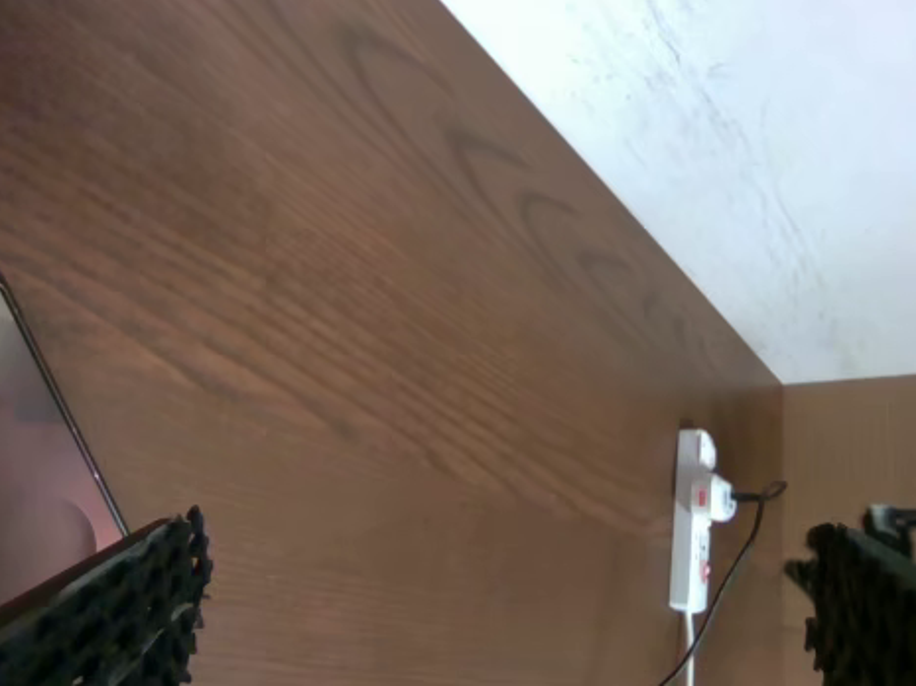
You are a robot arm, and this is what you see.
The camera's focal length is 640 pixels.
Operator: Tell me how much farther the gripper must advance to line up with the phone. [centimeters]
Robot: 12.0 cm.
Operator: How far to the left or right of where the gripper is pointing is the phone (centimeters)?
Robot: Left: 20.4 cm.
